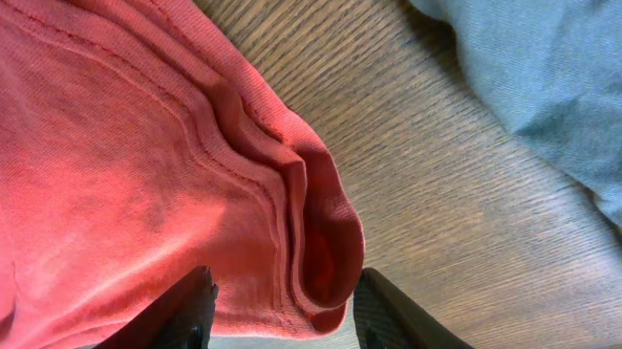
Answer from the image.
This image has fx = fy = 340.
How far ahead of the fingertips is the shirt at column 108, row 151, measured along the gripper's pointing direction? 39 millimeters.
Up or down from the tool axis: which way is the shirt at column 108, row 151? Up.
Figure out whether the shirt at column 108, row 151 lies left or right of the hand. Left.
